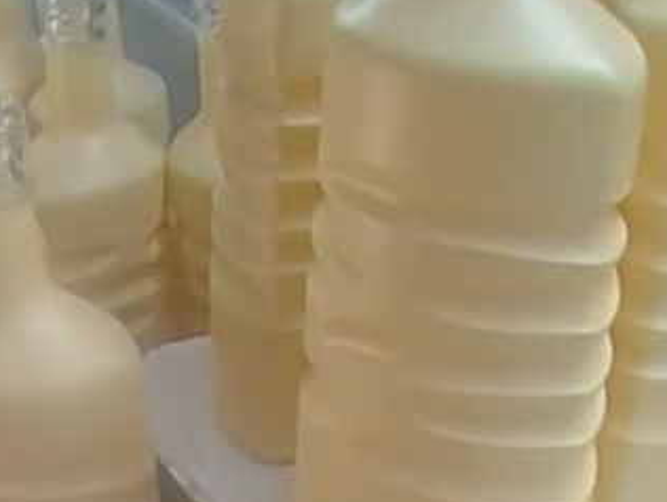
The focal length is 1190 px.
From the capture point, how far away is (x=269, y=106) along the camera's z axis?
394 millimetres

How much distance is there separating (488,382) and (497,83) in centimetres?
7.7

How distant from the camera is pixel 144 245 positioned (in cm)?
58.1

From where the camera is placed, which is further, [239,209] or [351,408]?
[239,209]

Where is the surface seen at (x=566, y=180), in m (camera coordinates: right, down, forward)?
(0.055, -0.016, 0.291)

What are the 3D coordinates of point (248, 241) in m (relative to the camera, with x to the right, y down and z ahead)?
(-0.030, -0.003, 0.418)

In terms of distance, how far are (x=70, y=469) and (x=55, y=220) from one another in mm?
158

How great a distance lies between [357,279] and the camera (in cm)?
32.9

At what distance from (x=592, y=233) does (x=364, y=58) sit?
77 millimetres

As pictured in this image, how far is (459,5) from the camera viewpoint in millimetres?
305

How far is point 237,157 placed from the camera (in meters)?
0.41

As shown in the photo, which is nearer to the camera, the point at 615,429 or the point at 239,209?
the point at 615,429

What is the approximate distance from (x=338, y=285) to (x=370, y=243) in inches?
0.69

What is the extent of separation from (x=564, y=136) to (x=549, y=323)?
0.157ft

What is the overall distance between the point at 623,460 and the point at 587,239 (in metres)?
0.09

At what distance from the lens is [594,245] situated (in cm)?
29.8

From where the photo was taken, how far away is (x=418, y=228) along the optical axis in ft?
1.03

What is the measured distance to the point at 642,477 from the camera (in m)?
0.36

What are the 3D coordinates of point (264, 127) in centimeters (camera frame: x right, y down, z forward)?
(-2.3, -4.1, 39.9)

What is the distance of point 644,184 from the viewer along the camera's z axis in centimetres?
32.3
